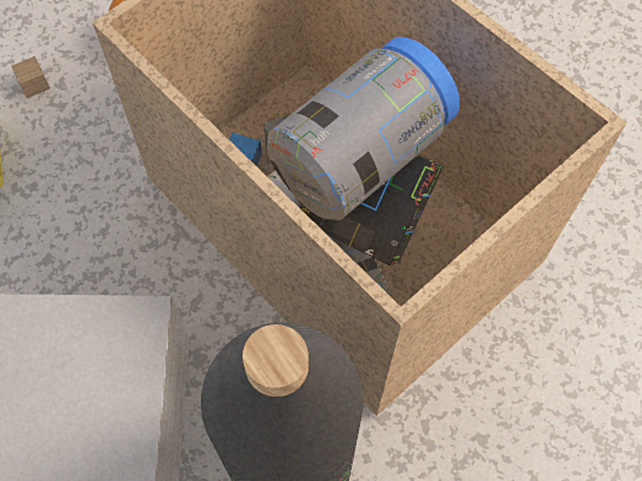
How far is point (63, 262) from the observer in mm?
750

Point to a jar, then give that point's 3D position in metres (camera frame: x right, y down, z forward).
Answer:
(363,127), at (0.027, -0.073, 0.557)

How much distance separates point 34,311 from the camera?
2.055ft

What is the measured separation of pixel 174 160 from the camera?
2.180 feet

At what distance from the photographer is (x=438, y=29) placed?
631 millimetres

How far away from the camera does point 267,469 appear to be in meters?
0.440

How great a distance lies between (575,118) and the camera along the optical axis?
577 mm

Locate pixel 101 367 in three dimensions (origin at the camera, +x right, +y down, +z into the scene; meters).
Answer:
(-0.158, 0.091, 0.609)

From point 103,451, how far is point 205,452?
11.6 cm

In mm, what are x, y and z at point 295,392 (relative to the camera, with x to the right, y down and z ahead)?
(-12, 71, 405)

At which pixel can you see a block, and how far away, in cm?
(31,77), 80.4 cm

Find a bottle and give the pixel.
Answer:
(284, 422)

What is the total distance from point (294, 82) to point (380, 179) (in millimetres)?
282

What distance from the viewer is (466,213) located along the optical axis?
2.524 ft

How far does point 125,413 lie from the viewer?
59.5cm
